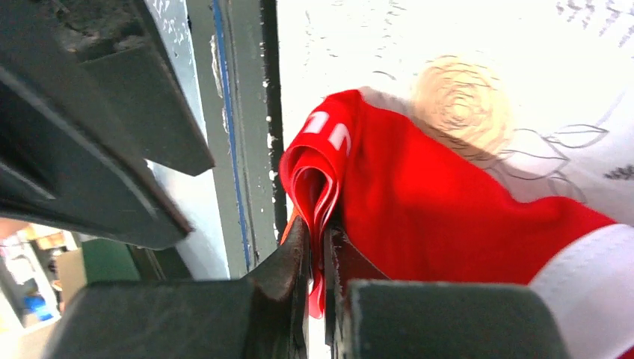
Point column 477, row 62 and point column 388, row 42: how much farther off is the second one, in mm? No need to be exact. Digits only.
24
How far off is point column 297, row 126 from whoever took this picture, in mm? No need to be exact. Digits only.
190
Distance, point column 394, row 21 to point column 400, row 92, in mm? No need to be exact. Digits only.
26
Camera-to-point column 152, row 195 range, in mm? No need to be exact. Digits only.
92
